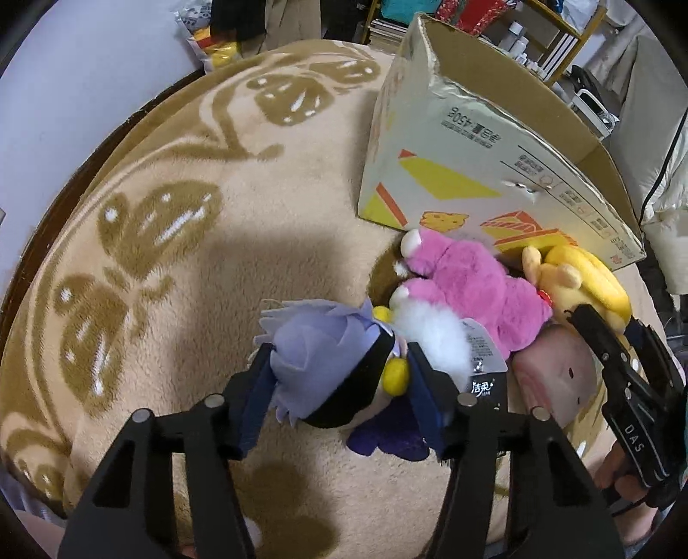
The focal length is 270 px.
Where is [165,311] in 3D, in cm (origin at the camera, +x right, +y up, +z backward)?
(-10.7, -1.9, -13.7)

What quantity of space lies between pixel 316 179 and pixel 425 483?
231mm

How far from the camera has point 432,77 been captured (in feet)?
0.24

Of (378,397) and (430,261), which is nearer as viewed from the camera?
(378,397)

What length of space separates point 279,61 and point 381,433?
42.7 cm

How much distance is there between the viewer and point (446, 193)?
0.13 m

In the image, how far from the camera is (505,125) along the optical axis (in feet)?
0.25

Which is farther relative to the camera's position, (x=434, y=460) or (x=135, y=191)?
(x=135, y=191)

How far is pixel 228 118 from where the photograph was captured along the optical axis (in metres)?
0.20

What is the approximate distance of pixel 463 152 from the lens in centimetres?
9.9

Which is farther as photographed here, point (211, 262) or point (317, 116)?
point (317, 116)

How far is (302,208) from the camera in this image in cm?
17.4

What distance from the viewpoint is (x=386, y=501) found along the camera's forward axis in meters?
0.13

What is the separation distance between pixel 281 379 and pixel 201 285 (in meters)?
0.09

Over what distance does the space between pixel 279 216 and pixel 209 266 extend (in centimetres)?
5.6

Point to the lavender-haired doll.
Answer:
(318, 366)

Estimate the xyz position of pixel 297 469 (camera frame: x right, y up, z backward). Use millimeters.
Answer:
(-25, -109, -123)

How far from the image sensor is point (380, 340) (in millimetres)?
104
